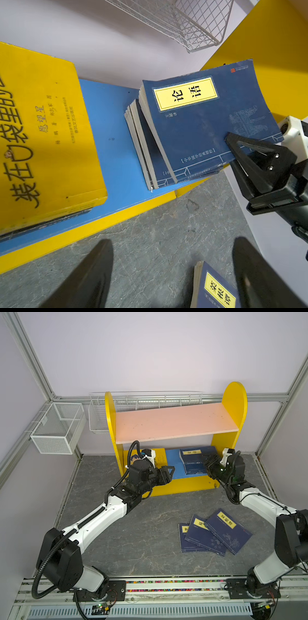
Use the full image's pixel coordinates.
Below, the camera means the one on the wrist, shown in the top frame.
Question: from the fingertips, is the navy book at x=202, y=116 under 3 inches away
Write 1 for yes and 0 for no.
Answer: 0

